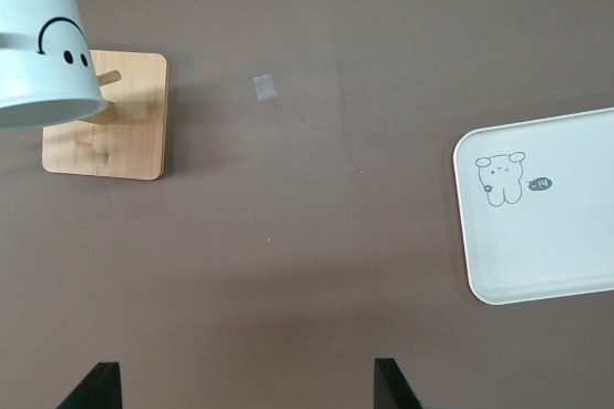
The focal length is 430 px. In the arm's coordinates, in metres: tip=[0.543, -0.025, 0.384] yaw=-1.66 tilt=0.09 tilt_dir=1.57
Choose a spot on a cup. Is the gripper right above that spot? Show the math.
Cup: pixel (21, 63)
Going straight down, the gripper lands at: (296, 226)
Offset right in the picture ≈ -0.159 m
Offset up in the picture ≈ 0.146 m
Picture right, in the arm's axes = (cos(yaw), sin(yaw)) = (cos(-1.66), sin(-1.66)) = (-0.089, -0.996)
Picture up, in the arm's axes = (-sin(yaw), cos(yaw)) = (0.996, -0.089)
Move = offset right * picture right + offset up * picture up = -0.159 * (-0.089, -0.996) + 0.146 * (0.996, -0.089) = (0.160, 0.145) m
New position = tip + move = (0.543, -0.025) + (0.160, 0.145) = (0.703, 0.120) m
Distance to move = sqrt(0.160^2 + 0.145^2) = 0.216 m
Lined up (within 0.02 m)? 0.216 >= 0.02, so no
